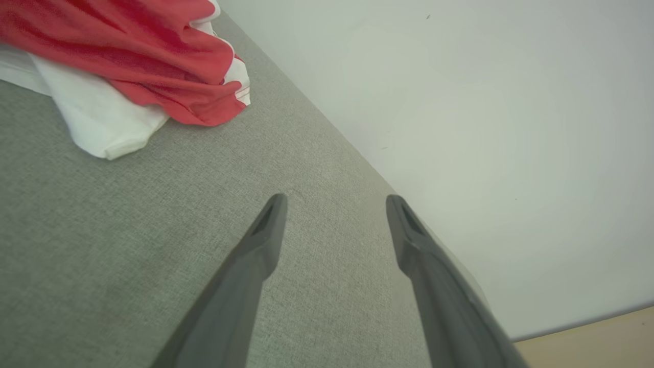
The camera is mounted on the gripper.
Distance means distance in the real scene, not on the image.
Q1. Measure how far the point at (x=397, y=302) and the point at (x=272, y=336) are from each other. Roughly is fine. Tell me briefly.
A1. Just about 17 cm.

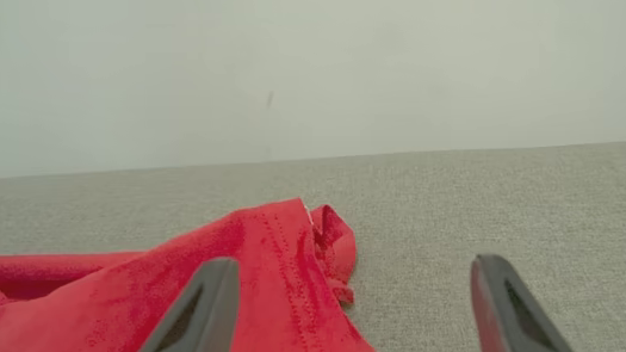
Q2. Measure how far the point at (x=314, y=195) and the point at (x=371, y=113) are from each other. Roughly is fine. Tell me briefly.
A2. Just about 27 cm.

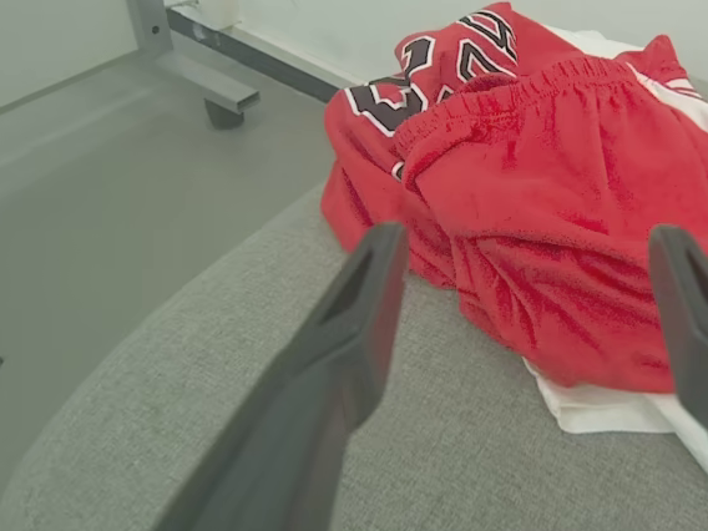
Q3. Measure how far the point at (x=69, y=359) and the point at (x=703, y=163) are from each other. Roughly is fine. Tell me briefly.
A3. Just about 64 cm.

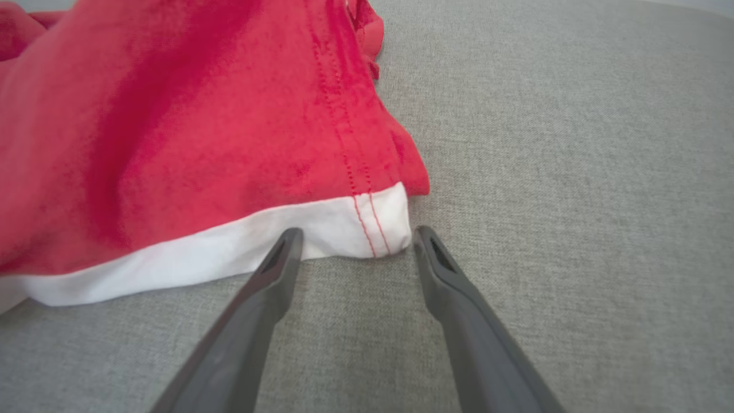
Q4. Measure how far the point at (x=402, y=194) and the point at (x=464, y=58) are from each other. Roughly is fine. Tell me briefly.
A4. Just about 12 cm.

